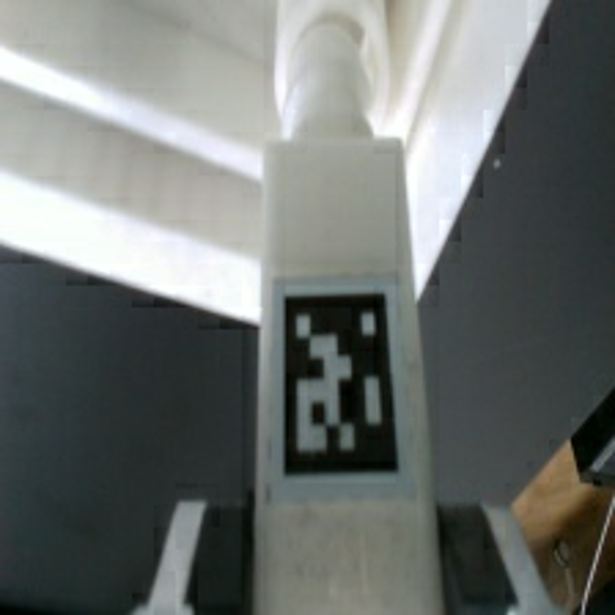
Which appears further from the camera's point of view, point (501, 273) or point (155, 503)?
point (155, 503)

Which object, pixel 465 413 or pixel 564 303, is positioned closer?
pixel 564 303

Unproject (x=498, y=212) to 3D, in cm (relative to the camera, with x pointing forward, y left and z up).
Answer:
(18.4, -7.9, 2.1)

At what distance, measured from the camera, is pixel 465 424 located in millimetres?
257

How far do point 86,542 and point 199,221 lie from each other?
24.5 centimetres

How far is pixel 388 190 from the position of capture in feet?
0.263

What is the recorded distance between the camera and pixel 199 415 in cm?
25.0

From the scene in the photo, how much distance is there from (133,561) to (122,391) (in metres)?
0.141

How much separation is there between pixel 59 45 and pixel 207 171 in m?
0.053

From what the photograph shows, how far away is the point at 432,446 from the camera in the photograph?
0.268 m

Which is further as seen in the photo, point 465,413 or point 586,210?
point 465,413

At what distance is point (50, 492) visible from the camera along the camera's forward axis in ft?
0.954

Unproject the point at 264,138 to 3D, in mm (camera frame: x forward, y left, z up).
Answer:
(132, 14, 28)

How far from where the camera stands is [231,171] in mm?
167

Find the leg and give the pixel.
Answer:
(339, 330)

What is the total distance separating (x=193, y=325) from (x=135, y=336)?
0.099ft

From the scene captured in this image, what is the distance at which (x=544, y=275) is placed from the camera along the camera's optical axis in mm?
201

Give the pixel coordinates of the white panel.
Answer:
(111,166)

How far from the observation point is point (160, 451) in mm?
268
